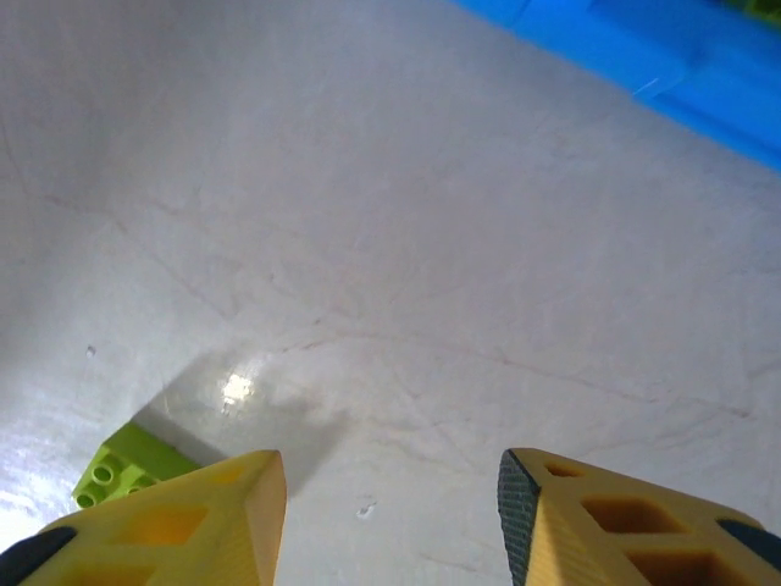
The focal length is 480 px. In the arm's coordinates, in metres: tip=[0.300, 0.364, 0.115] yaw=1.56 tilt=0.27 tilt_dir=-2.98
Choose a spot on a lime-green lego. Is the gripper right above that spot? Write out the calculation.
Lime-green lego: pixel (131, 460)
Where the gripper would land: (402, 335)
Offset right in the picture ≈ -0.108 m
Offset up in the picture ≈ -0.048 m
Picture right, in the arm's axes = (cos(yaw), sin(yaw)) = (cos(1.56), sin(1.56)) = (0.011, 1.000)
Picture up, in the arm's axes = (-sin(yaw), cos(yaw)) = (-1.000, 0.011)
Move = offset right * picture right + offset up * picture up = -0.108 * (0.011, 1.000) + (-0.048) * (-1.000, 0.011) = (0.047, -0.109) m
New position = tip + move = (0.300, 0.364) + (0.047, -0.109) = (0.347, 0.255) m
Distance to move = sqrt(0.047^2 + (-0.109)^2) = 0.119 m
Lined up (within 0.02 m)? 0.119 >= 0.02, so no
